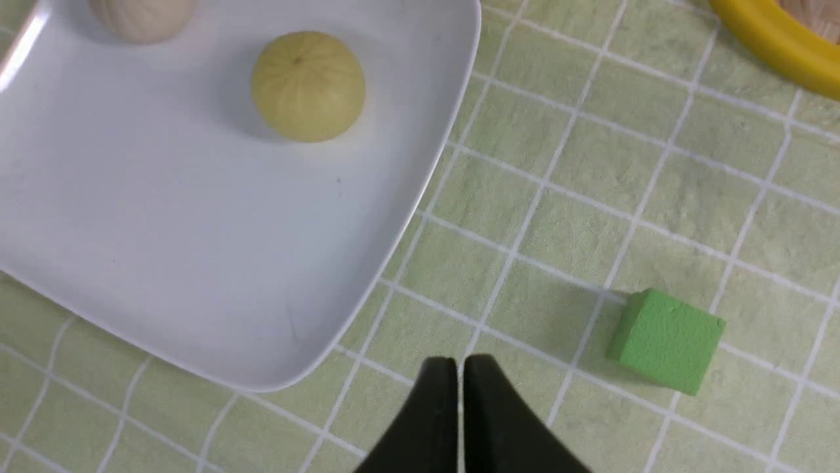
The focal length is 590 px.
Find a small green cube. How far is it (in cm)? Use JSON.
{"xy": [666, 337], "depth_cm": 25.3}
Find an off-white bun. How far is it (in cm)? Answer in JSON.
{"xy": [144, 22], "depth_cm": 30.9}
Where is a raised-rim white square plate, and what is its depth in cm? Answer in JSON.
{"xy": [205, 232], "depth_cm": 31.6}
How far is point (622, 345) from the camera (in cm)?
26.0
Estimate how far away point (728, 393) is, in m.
0.280
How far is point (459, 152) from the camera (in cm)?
31.4
